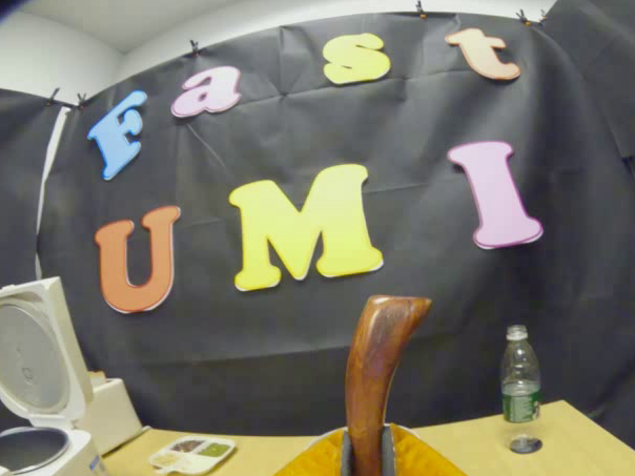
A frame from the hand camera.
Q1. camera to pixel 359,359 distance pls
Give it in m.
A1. 0.115 m

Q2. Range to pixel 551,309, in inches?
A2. 23.8 in

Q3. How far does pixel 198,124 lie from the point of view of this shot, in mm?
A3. 892 mm

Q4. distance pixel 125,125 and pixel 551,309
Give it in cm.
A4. 135.7 cm

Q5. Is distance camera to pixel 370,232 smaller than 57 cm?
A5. no

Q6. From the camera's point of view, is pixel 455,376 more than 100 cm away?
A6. no

